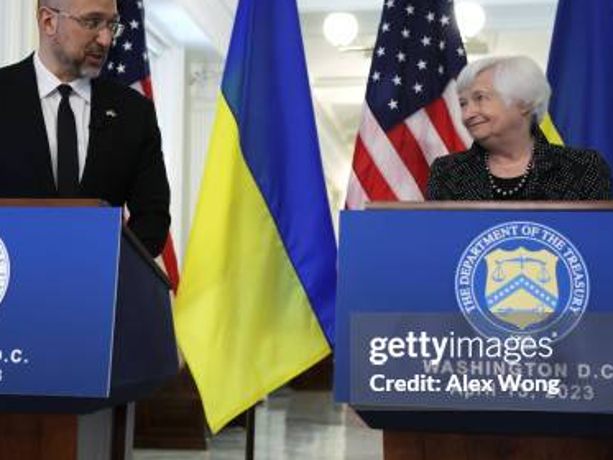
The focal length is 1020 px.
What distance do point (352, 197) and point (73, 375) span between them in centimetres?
214

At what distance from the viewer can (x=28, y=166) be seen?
2.24 m

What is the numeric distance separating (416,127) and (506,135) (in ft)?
4.62

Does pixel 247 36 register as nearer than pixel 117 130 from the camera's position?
No

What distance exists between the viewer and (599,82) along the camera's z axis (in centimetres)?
400

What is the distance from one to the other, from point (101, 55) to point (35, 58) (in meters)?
0.17

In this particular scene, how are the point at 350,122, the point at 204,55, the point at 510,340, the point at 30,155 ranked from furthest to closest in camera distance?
the point at 350,122 > the point at 204,55 > the point at 30,155 > the point at 510,340

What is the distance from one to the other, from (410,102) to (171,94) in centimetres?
555

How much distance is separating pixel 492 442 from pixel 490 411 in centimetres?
14

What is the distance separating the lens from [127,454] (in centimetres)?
222

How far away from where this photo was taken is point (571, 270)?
1.79 metres

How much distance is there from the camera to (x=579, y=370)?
175 cm

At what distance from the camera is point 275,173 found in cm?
349

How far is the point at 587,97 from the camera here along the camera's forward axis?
13.1ft

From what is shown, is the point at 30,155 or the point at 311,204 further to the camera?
the point at 311,204

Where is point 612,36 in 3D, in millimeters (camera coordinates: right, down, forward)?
(1180, -746, 4013)

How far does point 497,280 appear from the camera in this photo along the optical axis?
70.7 inches

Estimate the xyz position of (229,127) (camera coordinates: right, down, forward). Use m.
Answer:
(-0.27, -0.35, 3.50)

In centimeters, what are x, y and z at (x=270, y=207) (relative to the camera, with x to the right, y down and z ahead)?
(-12, -7, 344)

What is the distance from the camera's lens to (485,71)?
99.5 inches

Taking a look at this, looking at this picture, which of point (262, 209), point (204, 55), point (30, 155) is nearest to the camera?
point (30, 155)

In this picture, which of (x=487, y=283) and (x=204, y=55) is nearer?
(x=487, y=283)

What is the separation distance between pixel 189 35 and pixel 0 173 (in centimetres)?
683
